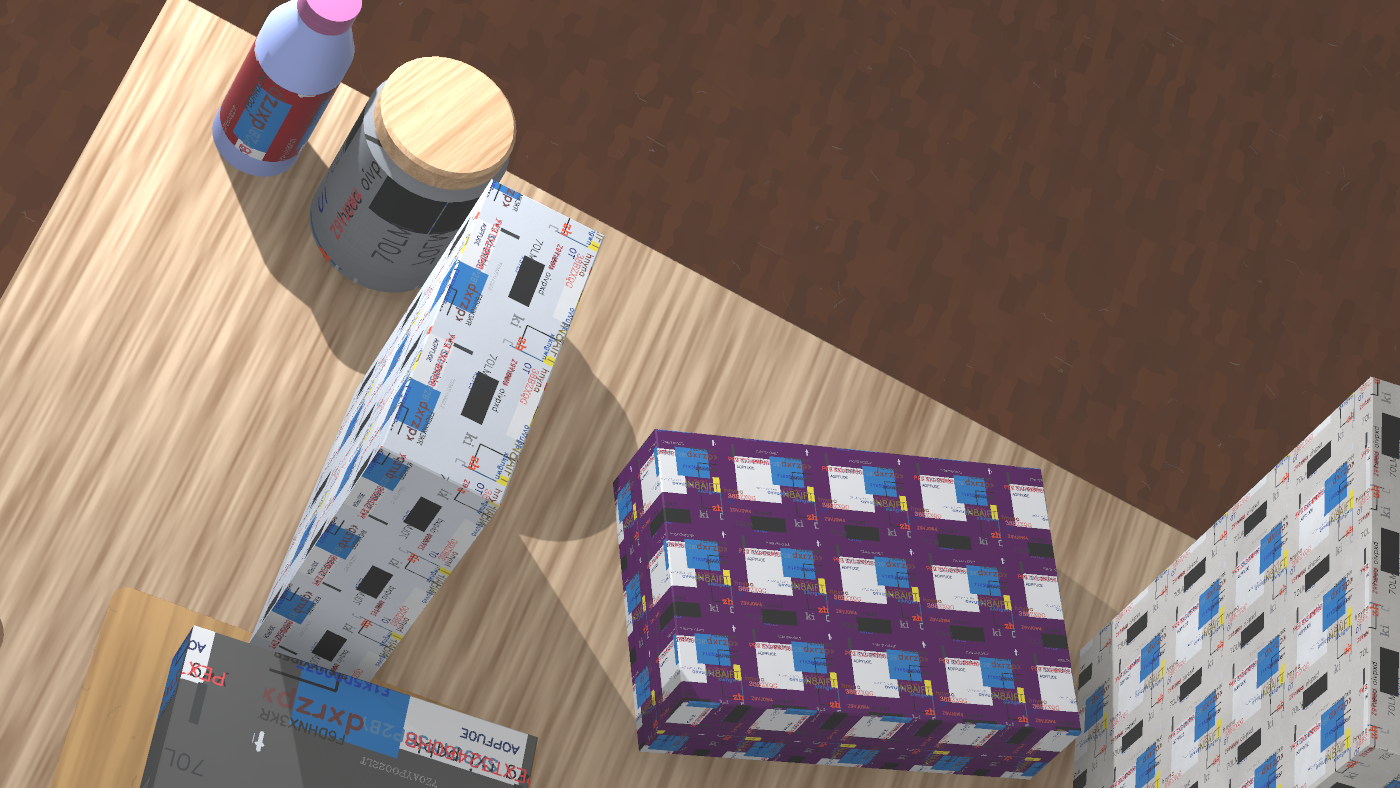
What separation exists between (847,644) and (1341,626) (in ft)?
0.91

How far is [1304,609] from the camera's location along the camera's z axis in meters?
1.91

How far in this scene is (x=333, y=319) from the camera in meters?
2.08

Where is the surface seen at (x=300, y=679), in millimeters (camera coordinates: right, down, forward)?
(-191, 136, 1926)

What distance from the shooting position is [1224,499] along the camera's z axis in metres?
3.24

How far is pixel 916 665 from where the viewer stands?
6.687 ft

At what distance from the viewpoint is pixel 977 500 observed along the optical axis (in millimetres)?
2103

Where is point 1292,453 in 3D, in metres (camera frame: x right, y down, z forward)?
(0.289, 0.029, 1.972)

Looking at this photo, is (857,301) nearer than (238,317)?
No

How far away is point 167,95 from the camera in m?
2.11

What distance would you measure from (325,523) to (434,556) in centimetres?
5.8

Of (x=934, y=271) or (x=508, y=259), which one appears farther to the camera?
(x=934, y=271)

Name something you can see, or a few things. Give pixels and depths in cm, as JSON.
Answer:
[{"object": "bottle", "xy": [285, 84], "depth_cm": 203.6}, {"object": "box", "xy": [430, 436], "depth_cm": 181.4}]

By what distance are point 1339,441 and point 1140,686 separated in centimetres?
20.7

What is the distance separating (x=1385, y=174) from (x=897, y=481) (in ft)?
4.89

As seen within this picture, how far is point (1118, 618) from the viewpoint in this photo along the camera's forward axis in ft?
6.96

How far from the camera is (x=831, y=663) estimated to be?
6.625ft

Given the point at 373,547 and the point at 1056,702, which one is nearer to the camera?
the point at 373,547
